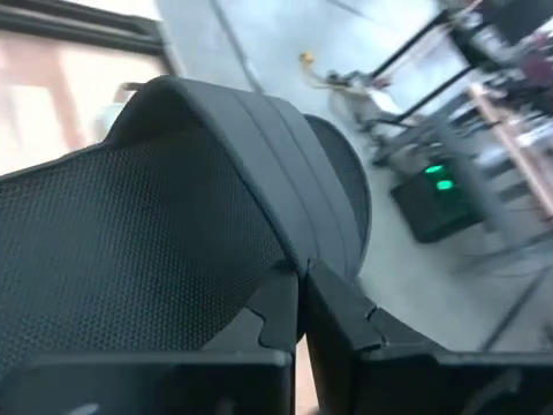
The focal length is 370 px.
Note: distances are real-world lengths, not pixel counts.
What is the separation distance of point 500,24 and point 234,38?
74.28 inches

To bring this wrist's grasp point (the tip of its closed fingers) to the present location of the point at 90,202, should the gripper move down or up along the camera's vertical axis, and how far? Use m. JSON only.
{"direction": "up", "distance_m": 0.021}

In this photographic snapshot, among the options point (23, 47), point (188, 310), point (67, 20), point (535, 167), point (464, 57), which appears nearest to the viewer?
point (188, 310)

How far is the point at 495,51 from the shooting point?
9.279 feet

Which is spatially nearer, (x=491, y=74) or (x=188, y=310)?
(x=188, y=310)

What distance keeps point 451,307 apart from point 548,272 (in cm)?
255.9

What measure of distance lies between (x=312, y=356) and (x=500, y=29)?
3.317 metres

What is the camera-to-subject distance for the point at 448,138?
9.457 ft

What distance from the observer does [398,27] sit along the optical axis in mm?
5111

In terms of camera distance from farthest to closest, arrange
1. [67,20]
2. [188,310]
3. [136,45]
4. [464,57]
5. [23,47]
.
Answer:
1. [464,57]
2. [136,45]
3. [67,20]
4. [23,47]
5. [188,310]

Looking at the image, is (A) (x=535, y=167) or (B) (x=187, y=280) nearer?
(B) (x=187, y=280)

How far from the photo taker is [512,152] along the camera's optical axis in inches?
100.97

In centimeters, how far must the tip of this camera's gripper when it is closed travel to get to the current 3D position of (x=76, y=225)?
8.0

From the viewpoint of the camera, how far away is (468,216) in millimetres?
2700

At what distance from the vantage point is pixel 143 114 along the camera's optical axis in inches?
5.35

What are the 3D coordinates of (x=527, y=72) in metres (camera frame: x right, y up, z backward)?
(1.930, 1.044, -2.933)

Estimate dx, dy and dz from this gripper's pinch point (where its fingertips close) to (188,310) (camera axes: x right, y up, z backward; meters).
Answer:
(-0.038, -0.017, -0.021)

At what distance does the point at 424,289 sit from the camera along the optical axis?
267.6 centimetres

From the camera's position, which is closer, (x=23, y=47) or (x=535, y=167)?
(x=23, y=47)

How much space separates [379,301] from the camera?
2.298 metres

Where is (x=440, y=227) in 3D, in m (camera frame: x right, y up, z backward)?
(1.214, -0.150, -2.810)

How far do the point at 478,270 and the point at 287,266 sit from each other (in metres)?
3.393

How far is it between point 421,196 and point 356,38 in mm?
2377

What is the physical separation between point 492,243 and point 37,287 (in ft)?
11.846

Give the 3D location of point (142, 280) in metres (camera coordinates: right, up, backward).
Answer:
(-0.048, -0.026, -0.131)

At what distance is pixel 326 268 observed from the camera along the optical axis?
0.099 m

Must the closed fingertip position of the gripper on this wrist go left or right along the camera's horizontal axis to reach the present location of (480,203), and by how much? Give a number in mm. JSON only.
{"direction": "right", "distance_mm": 1431}
